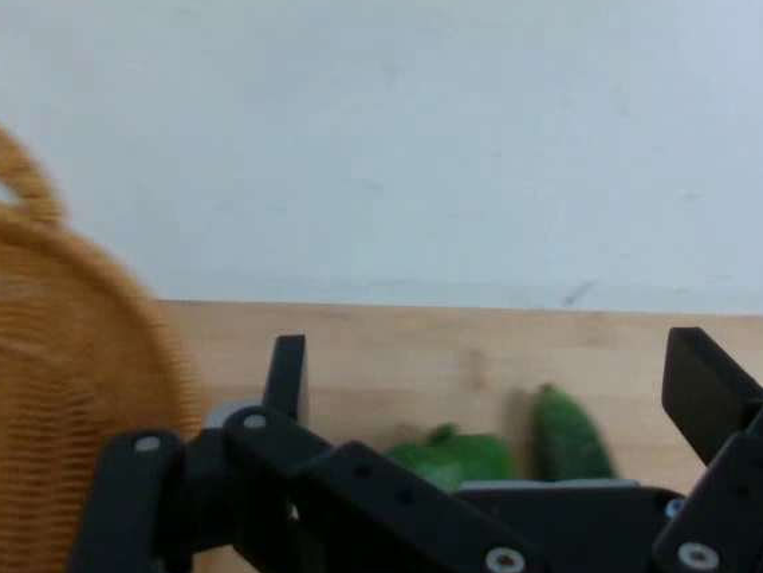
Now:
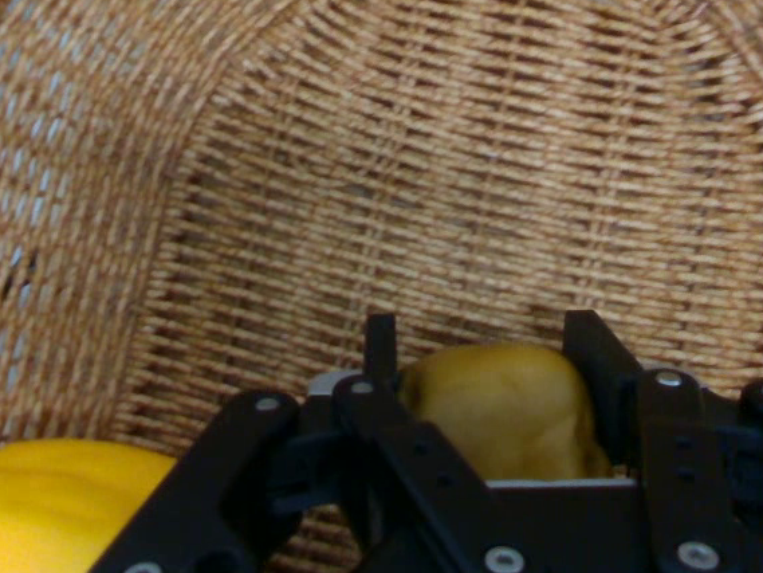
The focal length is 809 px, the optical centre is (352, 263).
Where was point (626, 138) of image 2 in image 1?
[16, 458]
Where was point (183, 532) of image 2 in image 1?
on the gripper
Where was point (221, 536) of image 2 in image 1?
on the gripper
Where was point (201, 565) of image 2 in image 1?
on the gripper
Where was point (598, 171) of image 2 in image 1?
out of view
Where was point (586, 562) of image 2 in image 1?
on the gripper
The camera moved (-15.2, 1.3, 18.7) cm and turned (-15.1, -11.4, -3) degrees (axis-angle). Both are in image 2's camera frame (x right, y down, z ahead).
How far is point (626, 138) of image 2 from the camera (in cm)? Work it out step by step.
Same point in image 1: (16, 458)
Lens distortion: small
Without the rotation = (16, 458) rotated by (15.1, 11.4, 3) degrees = (195, 223)
Disparity in x = 195 - 626 = -431 px
Pixels from centre = 195 - 352 = -157 px
Depth = (focal length × move right - pixels from centre × move ahead) / disparity = (809 × (-15.2) - (-157) × 18.7) / (-431) = (-12296.8 - (-2935.9)) / (-431) = -9360.9 / (-431) = 21.7 cm
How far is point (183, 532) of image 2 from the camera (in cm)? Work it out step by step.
Same point in image 1: it moves with the camera, so can't triangulate
Estimated depth ≈ 10.7 cm
